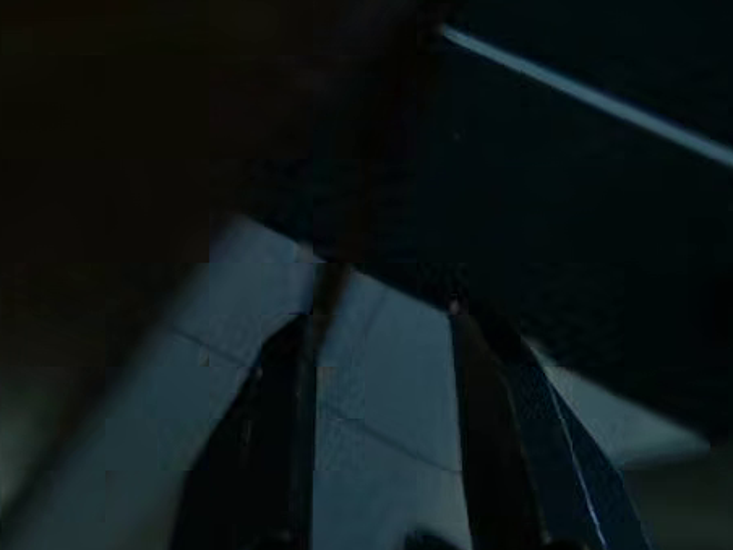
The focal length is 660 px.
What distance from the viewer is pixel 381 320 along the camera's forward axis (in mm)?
968

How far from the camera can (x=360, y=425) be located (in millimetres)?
892

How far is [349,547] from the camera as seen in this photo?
82.0 centimetres

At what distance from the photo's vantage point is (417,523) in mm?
853

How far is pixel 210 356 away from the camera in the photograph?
87.9cm

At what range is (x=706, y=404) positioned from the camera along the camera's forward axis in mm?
1000
